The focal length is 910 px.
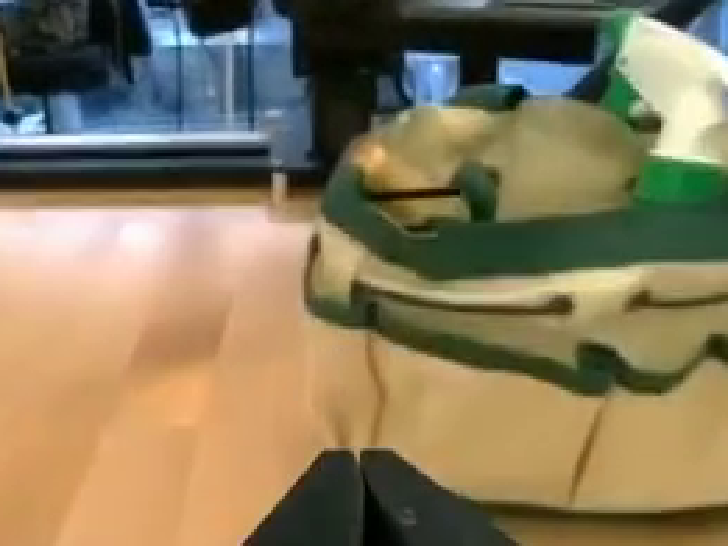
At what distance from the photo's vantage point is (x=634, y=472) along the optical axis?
0.34m

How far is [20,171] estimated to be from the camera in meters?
0.75

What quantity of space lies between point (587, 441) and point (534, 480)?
0.03 m

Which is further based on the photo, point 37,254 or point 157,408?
point 37,254

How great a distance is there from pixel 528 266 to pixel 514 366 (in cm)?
3.7

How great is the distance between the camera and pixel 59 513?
36.5cm

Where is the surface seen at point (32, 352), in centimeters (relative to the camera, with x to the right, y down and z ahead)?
(-18.8, 4.5, 49.3)

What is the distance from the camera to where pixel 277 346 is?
50.6 centimetres

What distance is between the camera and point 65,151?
0.80 m

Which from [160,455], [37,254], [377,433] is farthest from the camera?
[37,254]

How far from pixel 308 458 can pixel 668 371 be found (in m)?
0.17

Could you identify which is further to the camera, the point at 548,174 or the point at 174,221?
the point at 174,221

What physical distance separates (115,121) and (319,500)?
331.5 cm

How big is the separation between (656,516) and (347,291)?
171mm

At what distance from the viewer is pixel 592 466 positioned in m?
0.33

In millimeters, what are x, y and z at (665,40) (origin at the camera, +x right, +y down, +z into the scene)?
(114, -88, 365)

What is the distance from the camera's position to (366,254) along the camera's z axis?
11.89 inches

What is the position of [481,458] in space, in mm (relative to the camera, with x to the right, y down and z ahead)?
(42, 68, 335)

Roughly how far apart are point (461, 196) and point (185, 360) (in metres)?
0.22

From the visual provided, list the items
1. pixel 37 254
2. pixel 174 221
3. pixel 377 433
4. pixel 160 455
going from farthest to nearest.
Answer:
pixel 174 221 → pixel 37 254 → pixel 160 455 → pixel 377 433

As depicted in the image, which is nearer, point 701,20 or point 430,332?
point 430,332

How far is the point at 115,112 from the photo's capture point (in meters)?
3.22

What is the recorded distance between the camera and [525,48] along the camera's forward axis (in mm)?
1175
